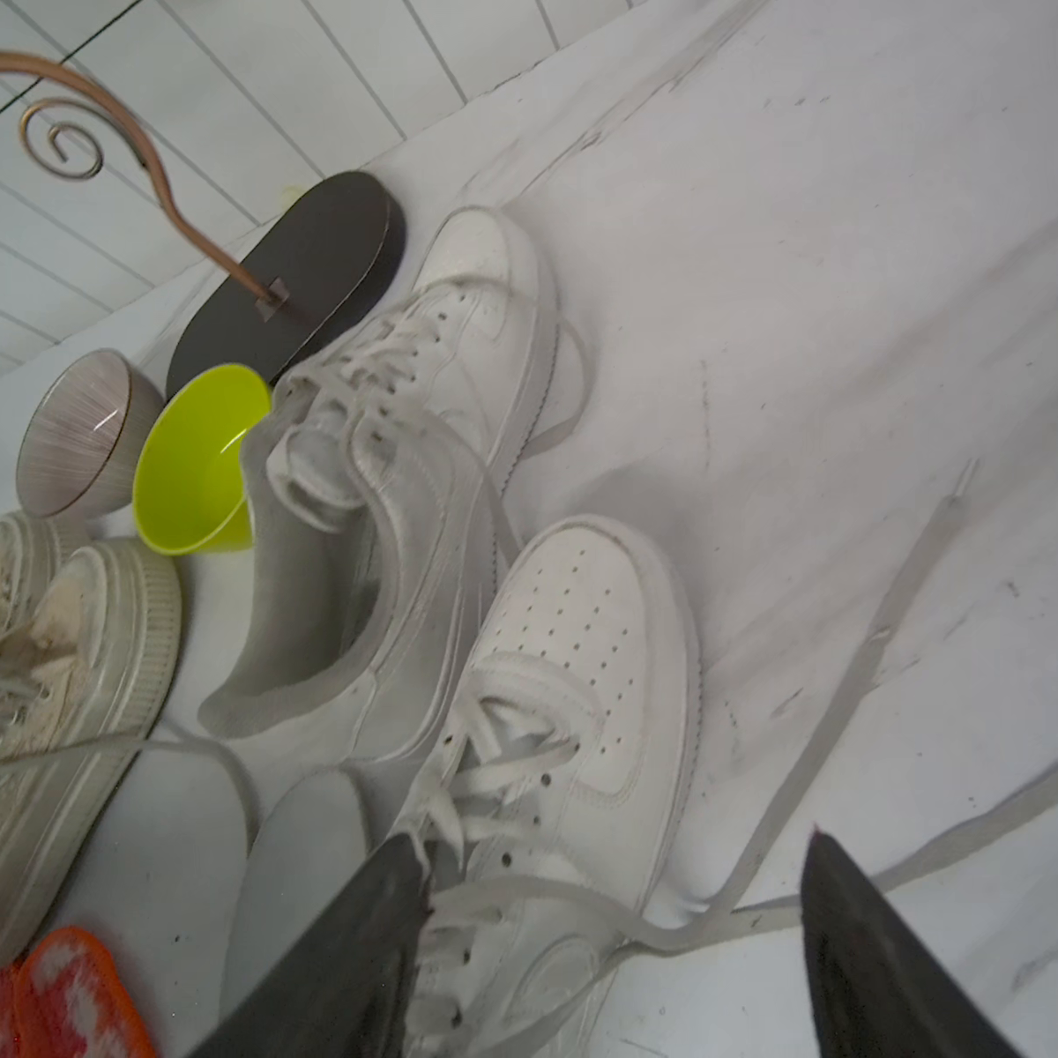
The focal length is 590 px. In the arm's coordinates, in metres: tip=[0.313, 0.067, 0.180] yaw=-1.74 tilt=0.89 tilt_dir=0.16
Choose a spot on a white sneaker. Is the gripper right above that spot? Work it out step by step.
White sneaker: at (547, 791)
Where the gripper would land: (762, 809)
Offset right in the picture ≈ -0.062 m
Offset up in the picture ≈ 0.007 m
Picture right, in the arm's axes = (cos(yaw), sin(yaw)) = (cos(-1.74), sin(-1.74)) = (-0.168, -0.986)
Picture up, in the arm's axes = (-sin(yaw), cos(yaw)) = (0.986, -0.168)
Move = offset right * picture right + offset up * picture up = -0.062 * (-0.168, -0.986) + 0.007 * (0.986, -0.168) = (0.017, 0.060) m
New position = tip + move = (0.313, 0.067) + (0.017, 0.060) = (0.330, 0.127) m
Length of the move = sqrt(0.017^2 + 0.060^2) = 0.062 m
Lined up (within 0.02 m)? 0.062 >= 0.02, so no
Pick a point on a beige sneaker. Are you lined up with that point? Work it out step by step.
Beige sneaker: at (36, 714)
Where the gripper would land: (762, 809)
Offset right in the picture ≈ -0.402 m
Offset up in the picture ≈ 0.037 m
Picture right, in the arm's axes = (cos(yaw), sin(yaw)) = (cos(-1.74), sin(-1.74)) = (-0.168, -0.986)
Picture up, in the arm's axes = (-sin(yaw), cos(yaw)) = (0.986, -0.168)
Move = offset right * picture right + offset up * picture up = -0.402 * (-0.168, -0.986) + 0.037 * (0.986, -0.168) = (0.104, 0.390) m
New position = tip + move = (0.313, 0.067) + (0.104, 0.390) = (0.417, 0.457) m
Length of the move = sqrt(0.104^2 + 0.390^2) = 0.404 m
Lined up (within 0.02 m)? 0.404 >= 0.02, so no
